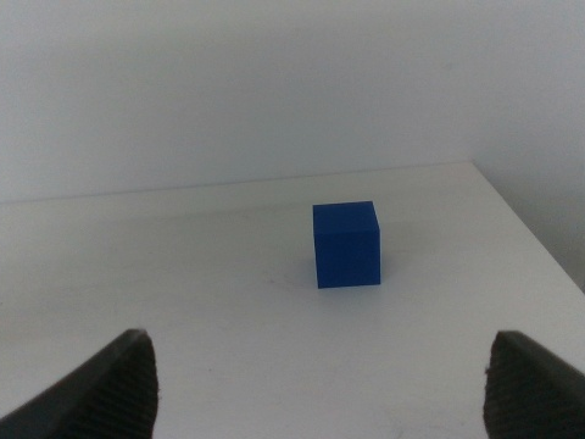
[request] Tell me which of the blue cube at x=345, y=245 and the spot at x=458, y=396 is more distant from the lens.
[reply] The blue cube at x=345, y=245.
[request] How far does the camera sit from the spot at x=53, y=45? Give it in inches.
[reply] Around 23.5 inches.
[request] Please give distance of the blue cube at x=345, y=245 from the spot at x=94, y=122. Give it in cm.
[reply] Around 36.3 centimeters.
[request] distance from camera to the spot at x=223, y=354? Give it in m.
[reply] Around 0.388 meters.
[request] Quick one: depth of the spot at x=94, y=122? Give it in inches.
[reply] Around 25.1 inches.
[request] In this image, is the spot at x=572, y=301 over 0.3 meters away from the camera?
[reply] Yes.
